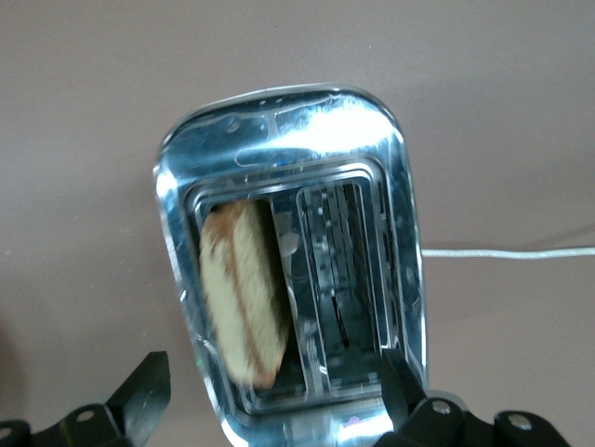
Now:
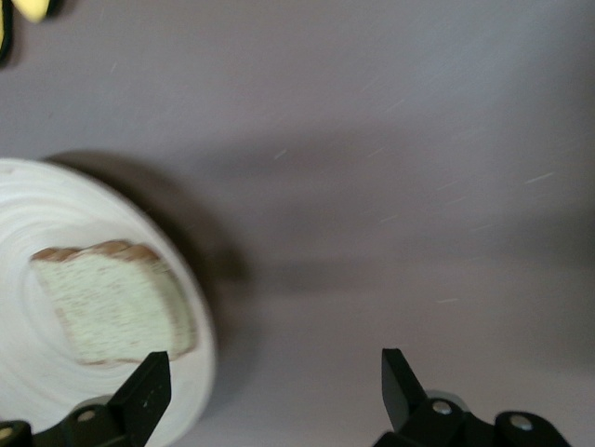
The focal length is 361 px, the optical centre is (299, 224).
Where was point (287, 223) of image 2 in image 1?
[23, 297]
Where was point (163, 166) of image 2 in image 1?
out of view
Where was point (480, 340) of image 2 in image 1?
[171, 357]
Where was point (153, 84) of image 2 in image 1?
out of view
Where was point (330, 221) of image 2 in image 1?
[52, 292]
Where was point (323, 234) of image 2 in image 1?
[50, 301]
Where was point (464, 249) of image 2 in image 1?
[142, 299]
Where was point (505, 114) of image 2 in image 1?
[140, 217]
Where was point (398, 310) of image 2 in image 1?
[114, 345]
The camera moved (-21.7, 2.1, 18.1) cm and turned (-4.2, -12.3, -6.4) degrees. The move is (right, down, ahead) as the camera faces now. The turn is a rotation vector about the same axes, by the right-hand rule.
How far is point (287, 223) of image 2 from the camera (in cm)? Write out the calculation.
Same point in image 1: (23, 297)
Lens distortion: small
Corrected for the turn = (23, 297) rotated by (4.2, 12.3, 6.4) degrees = (128, 239)
Disparity in x = 128 − 287 = -159 px
Pixels from centre = 128 − 299 = -171 px
Depth = (focal length × move right − pixels from centre × move ahead) / disparity = (361 × (-21.7) − (-171) × 18.1) / (-159) = (-7833.7 − (-3095.1)) / (-159) = -4738.6 / (-159) = 29.8 cm
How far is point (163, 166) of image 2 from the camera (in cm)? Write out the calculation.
Same point in image 1: out of view, so can't triangulate
Depth ≈ 29.6 cm
